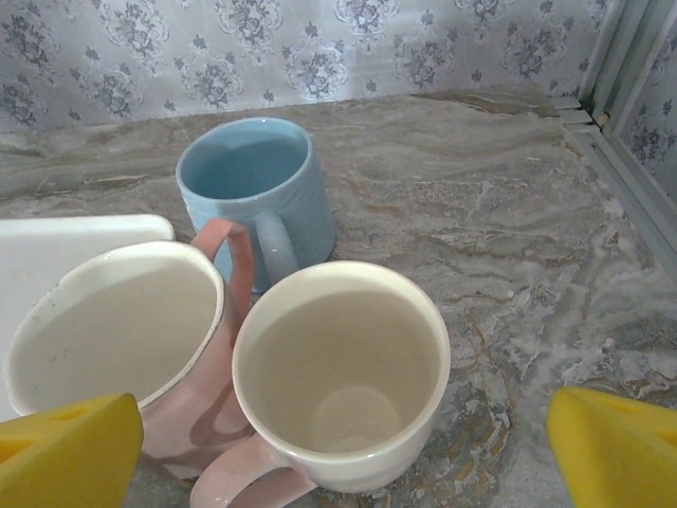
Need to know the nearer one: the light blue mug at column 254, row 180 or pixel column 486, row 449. pixel column 486, row 449
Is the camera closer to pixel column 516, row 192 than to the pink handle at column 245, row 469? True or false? false
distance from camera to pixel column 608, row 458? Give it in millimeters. roughly 74 mm
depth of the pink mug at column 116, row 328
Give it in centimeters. roughly 19.3 cm
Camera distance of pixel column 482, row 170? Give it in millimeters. roughly 369 mm
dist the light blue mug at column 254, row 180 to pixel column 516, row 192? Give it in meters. roughly 0.217 m
